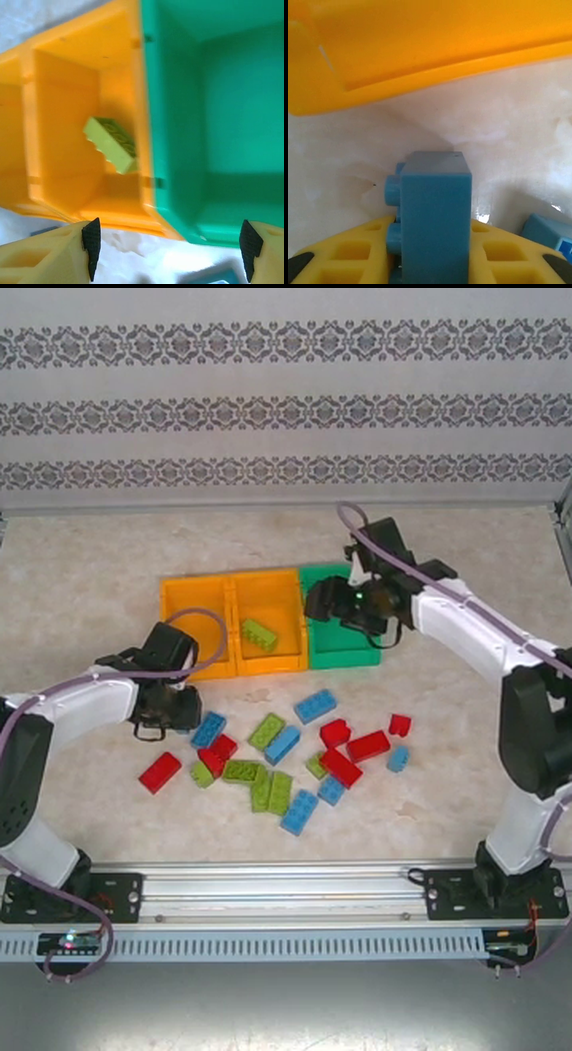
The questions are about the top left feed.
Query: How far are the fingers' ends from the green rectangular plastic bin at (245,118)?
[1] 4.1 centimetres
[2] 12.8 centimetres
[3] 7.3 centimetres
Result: 2
